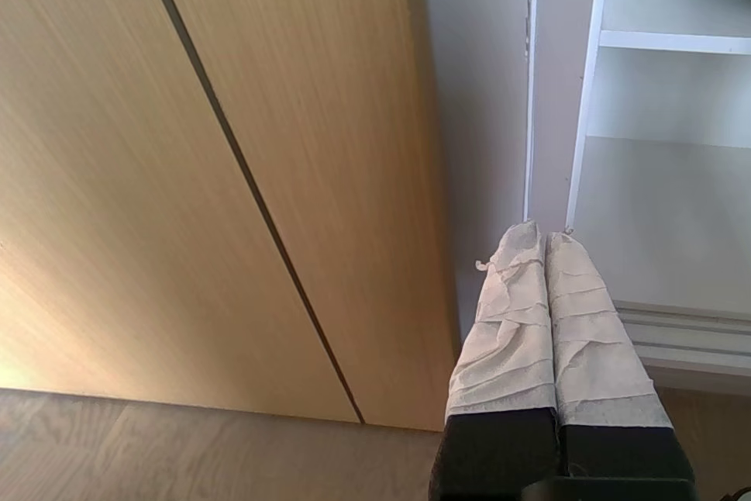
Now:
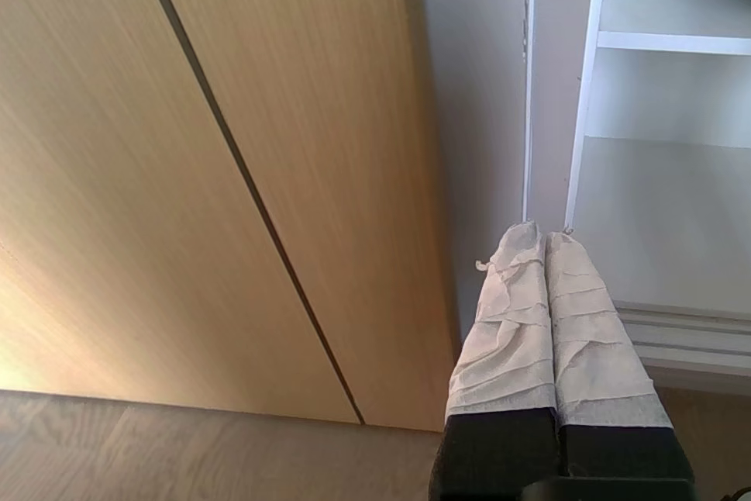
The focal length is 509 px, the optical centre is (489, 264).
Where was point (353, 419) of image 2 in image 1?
[353, 418]
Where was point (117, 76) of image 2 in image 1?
[117, 73]
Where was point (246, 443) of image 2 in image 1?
[246, 442]
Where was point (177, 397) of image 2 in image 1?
[176, 396]
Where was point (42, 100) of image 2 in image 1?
[42, 97]
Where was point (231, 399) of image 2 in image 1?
[230, 397]
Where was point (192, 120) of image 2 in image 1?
[193, 117]
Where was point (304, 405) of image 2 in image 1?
[304, 405]
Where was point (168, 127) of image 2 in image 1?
[169, 124]
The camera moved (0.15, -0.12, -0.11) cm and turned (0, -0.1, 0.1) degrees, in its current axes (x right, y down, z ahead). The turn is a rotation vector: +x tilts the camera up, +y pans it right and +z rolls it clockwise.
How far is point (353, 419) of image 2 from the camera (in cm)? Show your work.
Match in image 1: (353, 418)
Lens distortion: small
With the camera's turn undone = (353, 418) rotated by (0, 0.1, -0.1) degrees = (354, 418)
Disparity in x = 354 - 353 = 1 px, too small to triangulate
Depth ≈ 75.3 cm
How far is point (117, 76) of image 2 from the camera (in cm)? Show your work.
Match in image 1: (117, 73)
Lens distortion: small
With the camera's turn undone = (117, 73) rotated by (0, 0.1, -0.1) degrees = (118, 74)
Disparity in y = 74 - 76 = -2 px, too small to triangulate
Depth ≈ 36.0 cm
